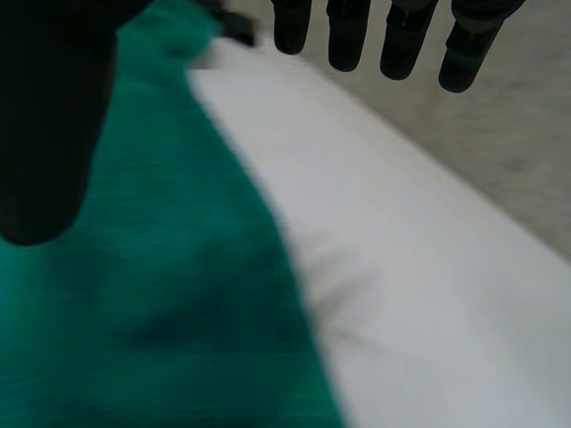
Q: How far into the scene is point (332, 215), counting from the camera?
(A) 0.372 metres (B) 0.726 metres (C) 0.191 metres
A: A
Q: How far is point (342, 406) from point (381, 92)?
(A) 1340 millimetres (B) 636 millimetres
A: B
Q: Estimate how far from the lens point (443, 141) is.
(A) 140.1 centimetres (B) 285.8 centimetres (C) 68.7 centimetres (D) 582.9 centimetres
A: C
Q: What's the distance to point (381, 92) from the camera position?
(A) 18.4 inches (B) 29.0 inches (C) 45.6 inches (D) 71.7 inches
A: B
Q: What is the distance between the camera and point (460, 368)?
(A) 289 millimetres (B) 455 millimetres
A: A
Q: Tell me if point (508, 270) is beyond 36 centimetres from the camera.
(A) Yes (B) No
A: A
